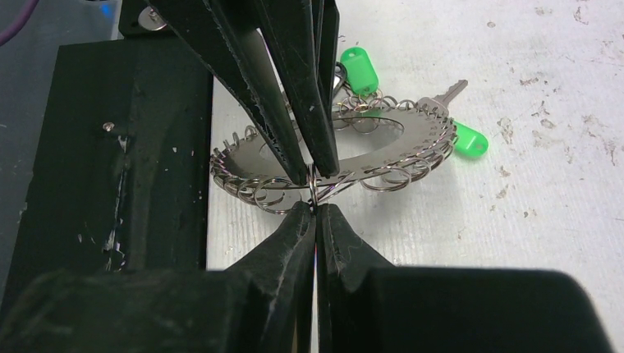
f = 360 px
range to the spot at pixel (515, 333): 1.2 in.
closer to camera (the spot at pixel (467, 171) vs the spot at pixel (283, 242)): The spot at pixel (283, 242).
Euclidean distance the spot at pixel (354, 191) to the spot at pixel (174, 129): 5.9 in.
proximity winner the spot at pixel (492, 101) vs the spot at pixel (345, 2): The spot at pixel (492, 101).
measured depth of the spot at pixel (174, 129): 11.1 in.
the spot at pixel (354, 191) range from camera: 10.1 in.
